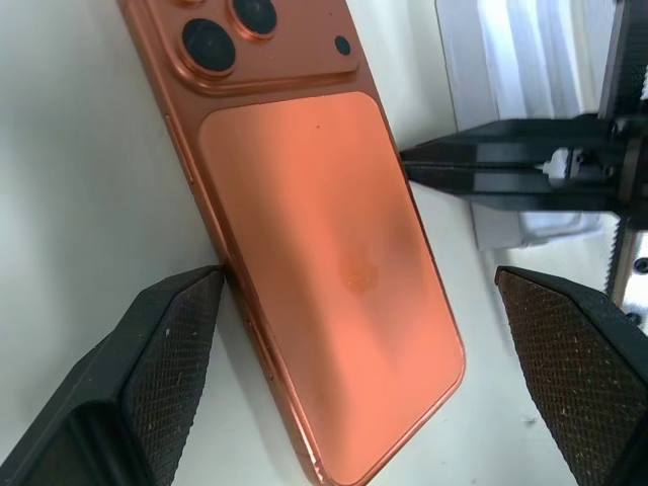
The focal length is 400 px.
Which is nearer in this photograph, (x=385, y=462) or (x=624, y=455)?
(x=624, y=455)

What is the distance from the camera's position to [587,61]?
10.29 inches

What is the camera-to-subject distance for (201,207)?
0.287ft

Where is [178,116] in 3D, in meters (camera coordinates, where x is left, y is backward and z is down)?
(0.031, -0.083, -0.027)

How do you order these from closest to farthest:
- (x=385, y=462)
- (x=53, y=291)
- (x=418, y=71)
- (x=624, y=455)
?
(x=624, y=455) → (x=53, y=291) → (x=385, y=462) → (x=418, y=71)

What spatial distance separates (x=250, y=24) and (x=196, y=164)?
3.8 centimetres

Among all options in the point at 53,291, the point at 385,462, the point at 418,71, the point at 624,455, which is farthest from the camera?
the point at 418,71

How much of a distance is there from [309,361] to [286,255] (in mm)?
26

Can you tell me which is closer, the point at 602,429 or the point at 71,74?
the point at 602,429

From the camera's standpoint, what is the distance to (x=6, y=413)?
73 mm

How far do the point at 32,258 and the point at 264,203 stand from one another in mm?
48

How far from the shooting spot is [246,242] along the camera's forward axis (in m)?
0.089

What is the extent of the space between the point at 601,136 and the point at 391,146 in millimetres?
76

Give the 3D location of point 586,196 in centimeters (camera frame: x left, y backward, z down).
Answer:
(-9.3, -14.1, -1.7)

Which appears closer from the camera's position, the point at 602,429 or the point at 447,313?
the point at 602,429

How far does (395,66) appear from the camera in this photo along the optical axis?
15.9 cm

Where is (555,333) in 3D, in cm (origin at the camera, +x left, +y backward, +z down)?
(-4.4, -7.6, 1.7)

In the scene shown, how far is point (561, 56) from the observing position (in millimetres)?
235

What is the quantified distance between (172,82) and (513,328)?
95 mm

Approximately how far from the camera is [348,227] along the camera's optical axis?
108 mm

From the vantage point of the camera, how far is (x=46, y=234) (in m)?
0.080

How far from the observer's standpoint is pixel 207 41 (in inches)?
3.44

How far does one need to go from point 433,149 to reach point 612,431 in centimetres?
10.0
